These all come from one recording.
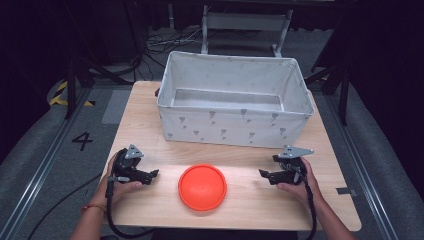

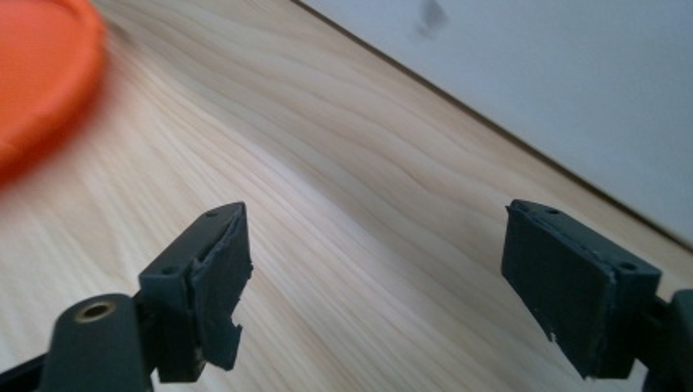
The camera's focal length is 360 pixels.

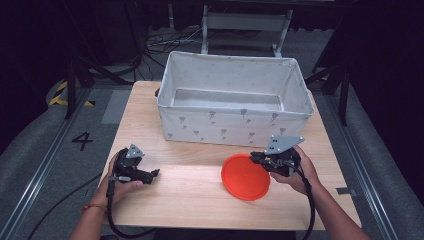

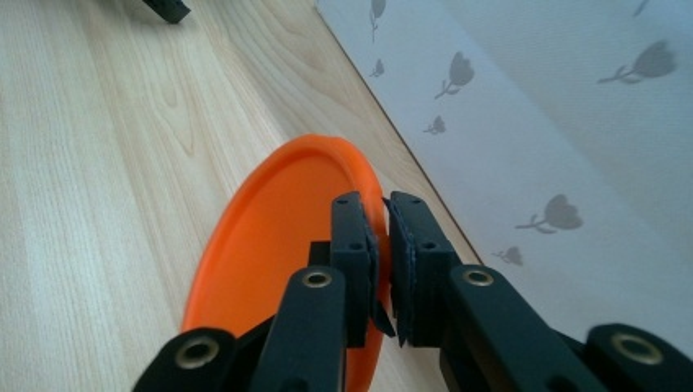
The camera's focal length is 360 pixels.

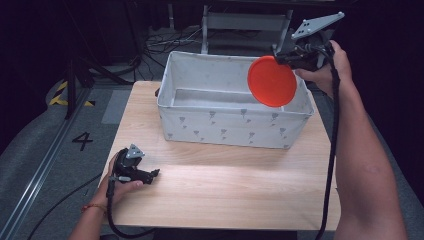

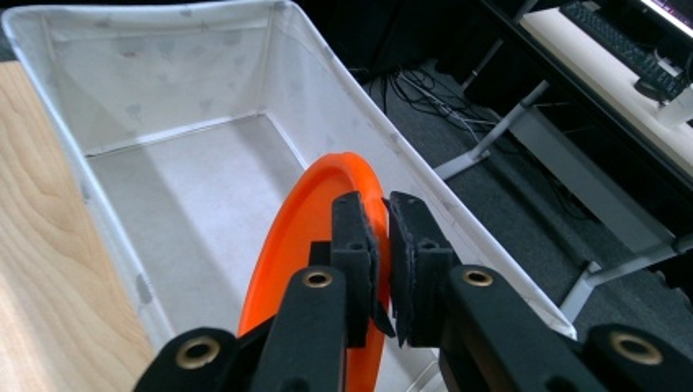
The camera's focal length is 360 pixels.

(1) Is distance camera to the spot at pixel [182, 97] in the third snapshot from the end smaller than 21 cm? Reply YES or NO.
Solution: NO
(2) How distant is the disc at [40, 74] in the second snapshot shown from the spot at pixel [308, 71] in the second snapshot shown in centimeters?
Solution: 14.1
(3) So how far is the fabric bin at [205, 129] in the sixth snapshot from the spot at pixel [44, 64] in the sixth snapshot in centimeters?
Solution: 20.4
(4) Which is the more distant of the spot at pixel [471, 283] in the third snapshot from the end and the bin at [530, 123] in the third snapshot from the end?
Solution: bin at [530, 123] in the third snapshot from the end
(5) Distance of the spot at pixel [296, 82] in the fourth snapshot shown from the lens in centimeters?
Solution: 30.2
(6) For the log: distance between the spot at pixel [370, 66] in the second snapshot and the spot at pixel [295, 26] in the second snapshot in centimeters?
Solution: 5.3
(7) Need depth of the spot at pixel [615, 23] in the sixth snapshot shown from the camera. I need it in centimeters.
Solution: 118.2
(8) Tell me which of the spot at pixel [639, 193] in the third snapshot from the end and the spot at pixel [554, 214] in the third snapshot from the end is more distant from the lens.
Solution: spot at pixel [554, 214] in the third snapshot from the end
